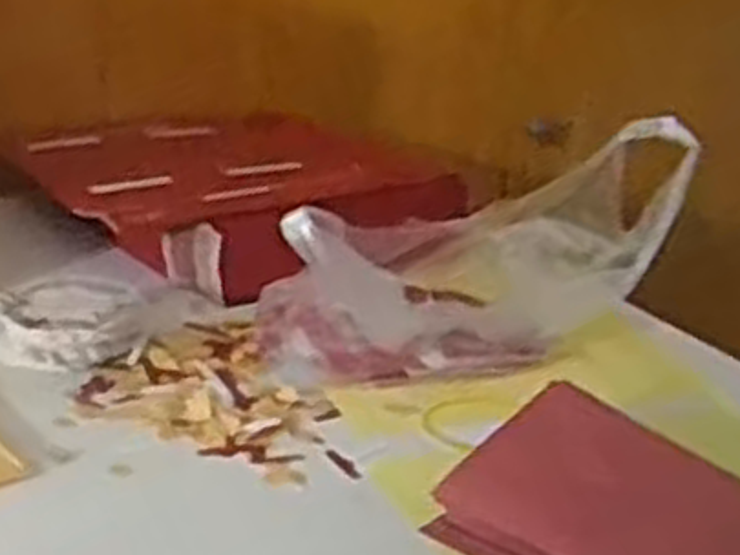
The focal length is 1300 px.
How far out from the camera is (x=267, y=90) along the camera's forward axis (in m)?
1.111

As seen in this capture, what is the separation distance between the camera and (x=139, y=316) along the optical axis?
74.1 centimetres

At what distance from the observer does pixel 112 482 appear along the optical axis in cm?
59.9

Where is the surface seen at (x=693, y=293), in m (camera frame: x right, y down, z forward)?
(0.373, 0.023, 1.600)

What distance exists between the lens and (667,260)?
1599 millimetres

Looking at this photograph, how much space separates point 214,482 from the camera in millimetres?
613

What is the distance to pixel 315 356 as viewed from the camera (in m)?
0.713

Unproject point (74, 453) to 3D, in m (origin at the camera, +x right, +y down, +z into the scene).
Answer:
(-0.146, 0.087, 0.621)

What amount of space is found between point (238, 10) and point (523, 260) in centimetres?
40.3

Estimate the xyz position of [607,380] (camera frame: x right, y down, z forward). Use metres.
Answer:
(0.130, 0.059, 0.749)

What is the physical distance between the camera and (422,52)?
124.2 cm

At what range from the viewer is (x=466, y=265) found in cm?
81.5

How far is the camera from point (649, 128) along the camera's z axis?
0.724 m
